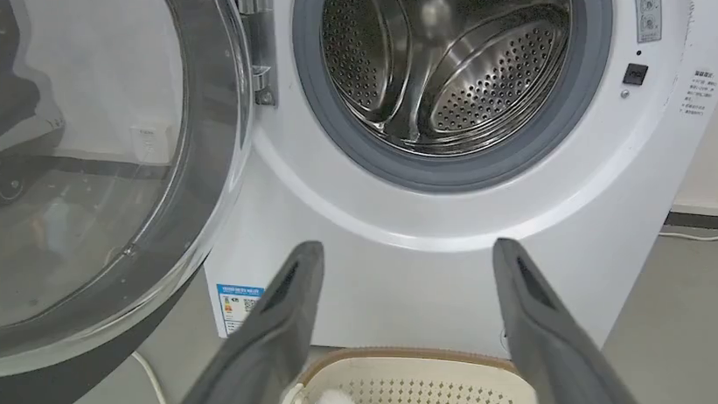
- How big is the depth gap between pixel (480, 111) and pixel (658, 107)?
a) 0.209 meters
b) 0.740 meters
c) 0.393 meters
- c) 0.393 meters
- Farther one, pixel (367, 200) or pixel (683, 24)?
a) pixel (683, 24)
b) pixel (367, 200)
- b) pixel (367, 200)
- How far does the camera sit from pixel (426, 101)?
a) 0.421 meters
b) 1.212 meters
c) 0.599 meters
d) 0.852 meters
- d) 0.852 meters
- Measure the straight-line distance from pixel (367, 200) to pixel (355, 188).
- 0.022 meters
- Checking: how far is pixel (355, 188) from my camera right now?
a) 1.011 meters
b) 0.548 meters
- b) 0.548 meters
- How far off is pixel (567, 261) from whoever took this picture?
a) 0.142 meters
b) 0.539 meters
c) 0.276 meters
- b) 0.539 meters
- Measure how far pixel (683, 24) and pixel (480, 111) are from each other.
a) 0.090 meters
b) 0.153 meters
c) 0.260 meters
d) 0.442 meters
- d) 0.442 meters
